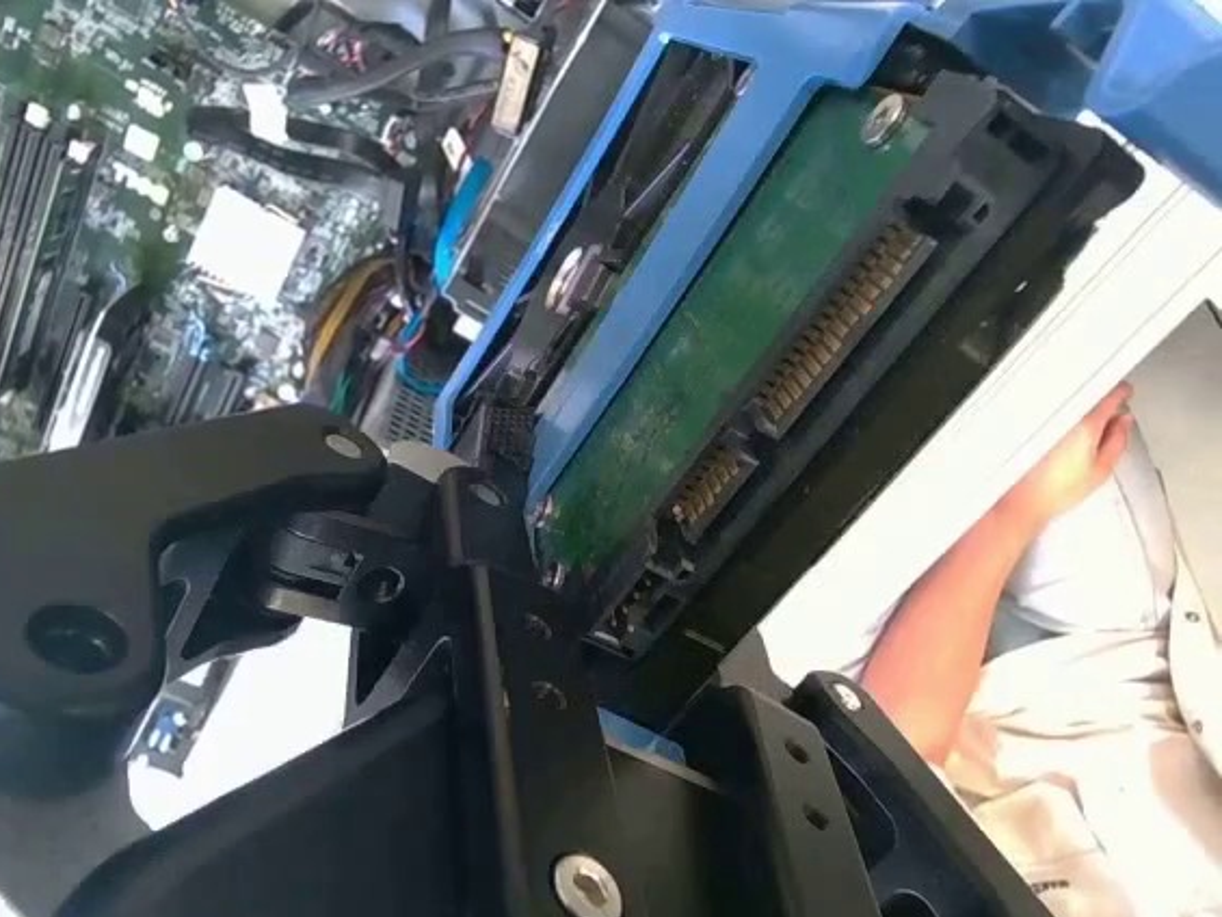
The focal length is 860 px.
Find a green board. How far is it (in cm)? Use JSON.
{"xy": [825, 184], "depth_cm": 9.6}
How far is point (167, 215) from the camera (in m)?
0.41
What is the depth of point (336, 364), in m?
0.37
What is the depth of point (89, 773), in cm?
6.5
